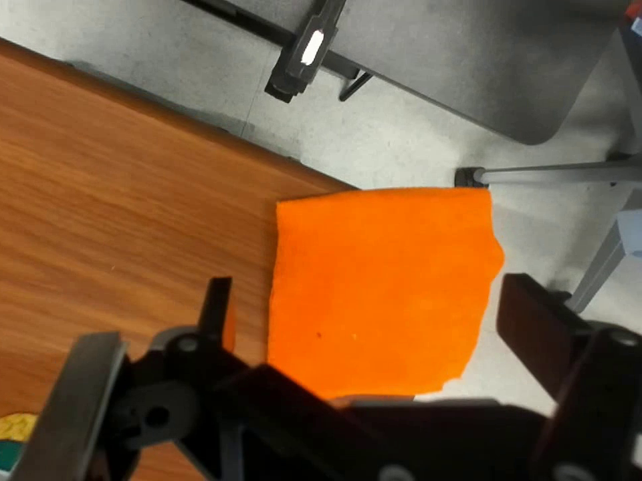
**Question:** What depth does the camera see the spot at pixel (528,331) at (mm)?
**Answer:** Approximately 150 millimeters.

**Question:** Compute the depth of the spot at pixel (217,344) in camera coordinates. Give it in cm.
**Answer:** Approximately 11.5 centimeters.

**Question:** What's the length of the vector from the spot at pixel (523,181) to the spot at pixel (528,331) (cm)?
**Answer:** Approximately 102.1 centimeters.

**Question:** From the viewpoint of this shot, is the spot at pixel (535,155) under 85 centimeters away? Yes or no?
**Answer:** No.

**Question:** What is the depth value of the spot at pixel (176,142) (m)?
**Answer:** Approximately 0.314 meters.

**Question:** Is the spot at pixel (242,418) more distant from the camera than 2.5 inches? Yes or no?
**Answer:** Yes.

